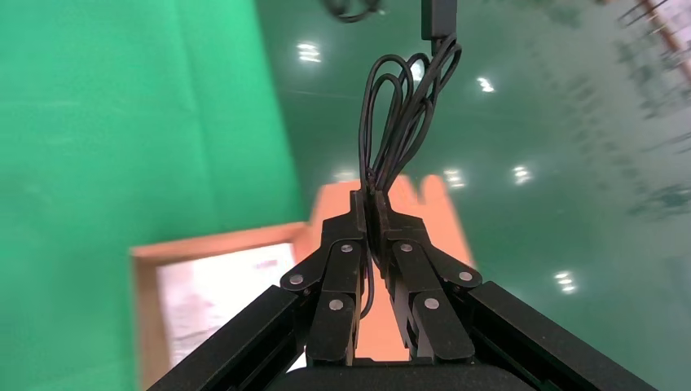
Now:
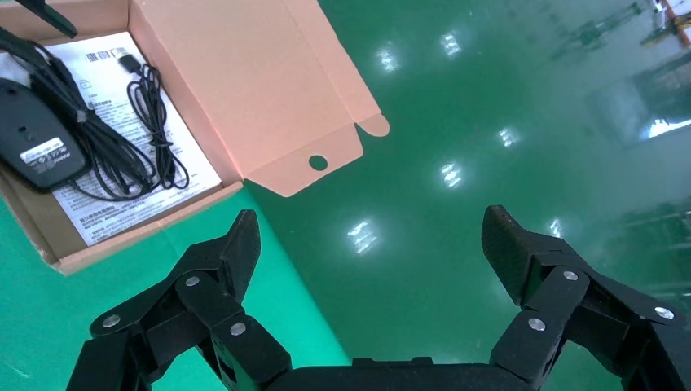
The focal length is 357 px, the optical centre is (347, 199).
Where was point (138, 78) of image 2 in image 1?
hidden
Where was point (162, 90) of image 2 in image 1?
hidden
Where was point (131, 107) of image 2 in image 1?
hidden
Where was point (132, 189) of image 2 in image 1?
out of view
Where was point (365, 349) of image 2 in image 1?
out of view
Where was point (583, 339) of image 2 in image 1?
on the gripper
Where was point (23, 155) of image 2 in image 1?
out of view
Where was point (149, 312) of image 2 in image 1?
on the gripper
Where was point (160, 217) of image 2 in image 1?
out of view
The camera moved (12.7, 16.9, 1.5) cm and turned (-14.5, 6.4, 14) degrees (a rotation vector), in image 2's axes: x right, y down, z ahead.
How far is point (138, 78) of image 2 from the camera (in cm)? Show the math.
In image 1: hidden, so can't triangulate
Estimated depth ≈ 40.3 cm
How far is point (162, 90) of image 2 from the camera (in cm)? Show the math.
In image 1: hidden, so can't triangulate
Estimated depth ≈ 41.8 cm
